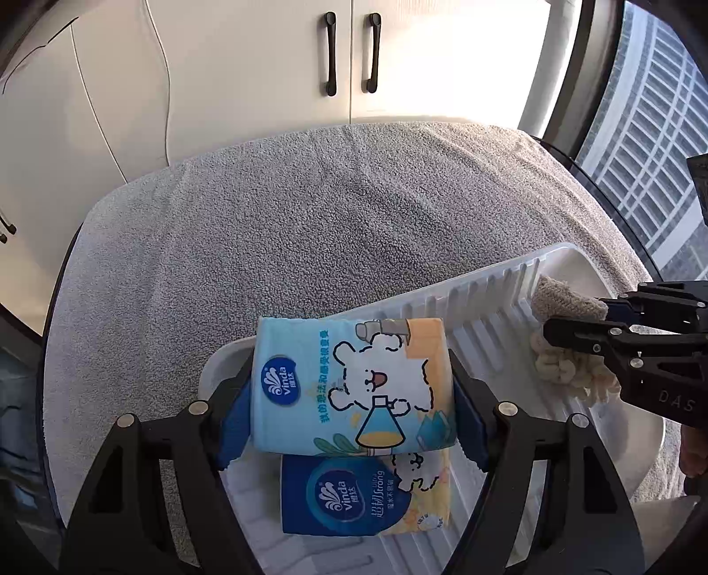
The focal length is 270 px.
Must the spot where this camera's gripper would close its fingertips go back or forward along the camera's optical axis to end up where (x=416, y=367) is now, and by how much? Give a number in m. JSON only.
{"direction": "back", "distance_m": 0.040}

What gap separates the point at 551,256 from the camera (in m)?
0.157

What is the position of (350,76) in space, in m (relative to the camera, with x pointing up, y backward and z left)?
(0.293, -0.306, 0.000)

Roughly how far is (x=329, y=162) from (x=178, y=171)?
0.183m

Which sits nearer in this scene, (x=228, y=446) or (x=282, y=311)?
(x=228, y=446)

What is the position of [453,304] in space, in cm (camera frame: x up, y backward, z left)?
(-1.2, -14.5, -5.8)

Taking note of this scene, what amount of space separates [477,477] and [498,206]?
22.2cm

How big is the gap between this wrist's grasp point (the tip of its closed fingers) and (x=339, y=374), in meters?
0.042

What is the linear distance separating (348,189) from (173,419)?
21.1cm

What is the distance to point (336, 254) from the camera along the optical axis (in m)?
0.188

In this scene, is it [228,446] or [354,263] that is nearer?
[228,446]

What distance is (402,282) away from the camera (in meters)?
0.176

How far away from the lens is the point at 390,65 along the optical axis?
0.301 m

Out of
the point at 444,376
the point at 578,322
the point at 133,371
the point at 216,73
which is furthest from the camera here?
the point at 216,73

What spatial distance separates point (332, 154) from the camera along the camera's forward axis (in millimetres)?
260

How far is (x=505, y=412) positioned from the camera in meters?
0.067

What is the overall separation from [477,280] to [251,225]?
0.548 ft

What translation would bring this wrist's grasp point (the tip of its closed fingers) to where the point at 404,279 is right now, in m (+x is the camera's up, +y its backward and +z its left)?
(0.037, -0.047, -0.036)

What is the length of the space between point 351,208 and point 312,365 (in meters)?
0.151

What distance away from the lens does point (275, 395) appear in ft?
0.277

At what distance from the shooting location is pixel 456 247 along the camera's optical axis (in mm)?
194

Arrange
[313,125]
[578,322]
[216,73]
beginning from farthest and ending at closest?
[313,125] → [216,73] → [578,322]

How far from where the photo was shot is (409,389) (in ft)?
0.283

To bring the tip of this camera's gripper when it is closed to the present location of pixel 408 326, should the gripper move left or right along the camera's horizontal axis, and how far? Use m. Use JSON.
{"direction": "right", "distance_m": 0.021}

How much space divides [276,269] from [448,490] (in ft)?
0.538

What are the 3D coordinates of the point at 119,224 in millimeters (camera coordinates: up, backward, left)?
(64, -211, 251)
